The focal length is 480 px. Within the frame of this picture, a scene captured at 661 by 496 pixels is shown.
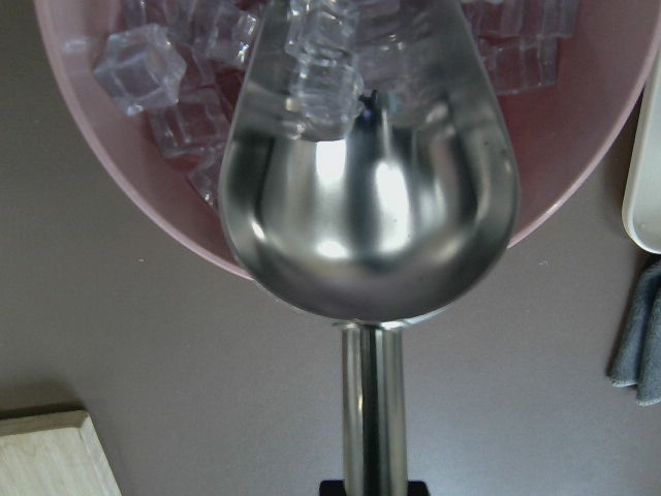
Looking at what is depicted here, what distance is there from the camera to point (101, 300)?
11.07 inches

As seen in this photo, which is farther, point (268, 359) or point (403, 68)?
point (268, 359)

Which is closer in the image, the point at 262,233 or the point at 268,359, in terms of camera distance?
the point at 262,233

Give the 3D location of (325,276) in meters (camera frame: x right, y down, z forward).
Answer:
(-0.002, 0.009, 0.141)

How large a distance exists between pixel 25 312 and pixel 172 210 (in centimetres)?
16.4

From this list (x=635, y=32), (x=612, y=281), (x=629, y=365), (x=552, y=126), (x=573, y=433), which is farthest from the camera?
(x=573, y=433)

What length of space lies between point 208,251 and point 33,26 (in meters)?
0.143

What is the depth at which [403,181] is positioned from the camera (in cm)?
15.0

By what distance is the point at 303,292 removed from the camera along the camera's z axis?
13.9 cm

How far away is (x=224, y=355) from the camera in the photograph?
306 mm

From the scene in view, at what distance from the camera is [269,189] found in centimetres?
14.9

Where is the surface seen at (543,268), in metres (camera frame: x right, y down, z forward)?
(0.135, 0.014, 0.305)

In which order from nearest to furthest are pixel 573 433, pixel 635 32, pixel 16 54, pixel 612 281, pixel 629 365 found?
pixel 635 32, pixel 16 54, pixel 612 281, pixel 629 365, pixel 573 433

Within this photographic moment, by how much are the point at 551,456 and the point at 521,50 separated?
12.73 inches

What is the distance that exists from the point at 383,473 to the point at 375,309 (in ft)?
0.134

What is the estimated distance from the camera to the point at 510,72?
0.641ft

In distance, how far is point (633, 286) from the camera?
1.047ft

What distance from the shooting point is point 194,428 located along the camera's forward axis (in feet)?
1.073

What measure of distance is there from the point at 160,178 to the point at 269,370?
0.570ft

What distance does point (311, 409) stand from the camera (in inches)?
13.07

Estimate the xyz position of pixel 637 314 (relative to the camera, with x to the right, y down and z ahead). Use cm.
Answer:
(20.7, 4.6, 32.2)

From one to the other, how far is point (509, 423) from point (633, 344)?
0.103m
